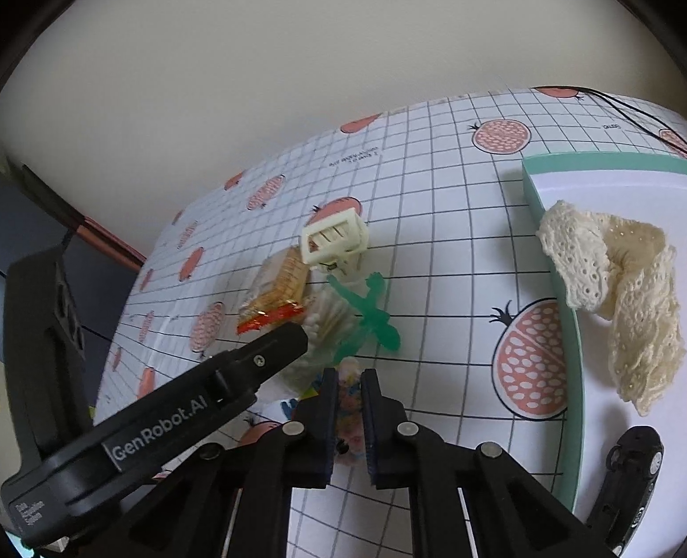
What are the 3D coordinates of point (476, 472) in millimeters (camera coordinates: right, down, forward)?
(38, 54, 56)

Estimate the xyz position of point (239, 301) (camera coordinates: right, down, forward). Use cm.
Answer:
(-11.1, 2.2, 27.6)

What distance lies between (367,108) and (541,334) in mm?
374

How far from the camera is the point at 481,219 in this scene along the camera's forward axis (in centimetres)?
17.7

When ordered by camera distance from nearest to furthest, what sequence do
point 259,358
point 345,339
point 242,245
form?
point 259,358 → point 345,339 → point 242,245

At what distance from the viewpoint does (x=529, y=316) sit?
0.13m

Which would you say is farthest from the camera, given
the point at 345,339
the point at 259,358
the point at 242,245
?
the point at 242,245

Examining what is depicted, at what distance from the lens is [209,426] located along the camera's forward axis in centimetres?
6.4

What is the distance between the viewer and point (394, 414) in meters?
0.08

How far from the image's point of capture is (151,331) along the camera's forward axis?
0.39 meters

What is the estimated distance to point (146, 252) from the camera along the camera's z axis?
1.24 metres

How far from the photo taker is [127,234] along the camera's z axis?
1070 mm

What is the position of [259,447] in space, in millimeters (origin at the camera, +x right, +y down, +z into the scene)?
(-24, 48, 65)

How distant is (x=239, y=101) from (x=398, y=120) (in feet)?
1.00

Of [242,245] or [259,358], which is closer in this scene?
[259,358]

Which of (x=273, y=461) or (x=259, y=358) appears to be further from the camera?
(x=259, y=358)

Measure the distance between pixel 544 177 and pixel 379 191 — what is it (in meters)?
0.15

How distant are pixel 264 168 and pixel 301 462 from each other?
0.47 m

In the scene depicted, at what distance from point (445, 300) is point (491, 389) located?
6.3cm

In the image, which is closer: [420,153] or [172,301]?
[420,153]

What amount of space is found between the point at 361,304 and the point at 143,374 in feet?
1.33

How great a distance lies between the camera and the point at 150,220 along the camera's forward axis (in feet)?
2.89

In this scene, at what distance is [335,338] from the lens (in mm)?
161
